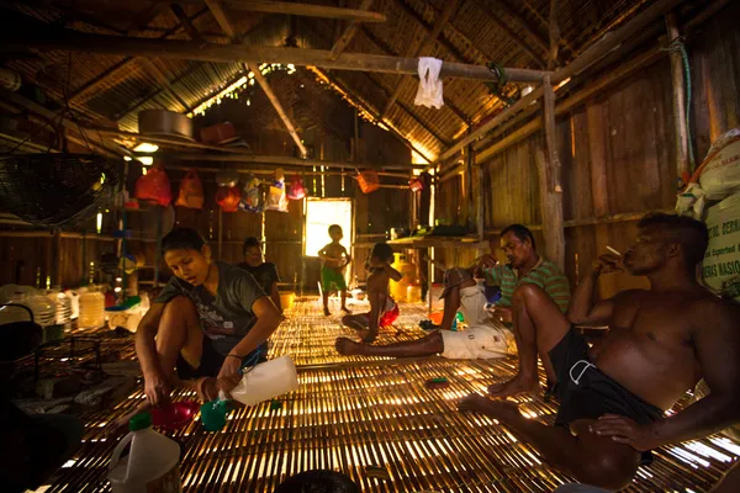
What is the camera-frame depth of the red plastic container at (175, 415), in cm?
211.7
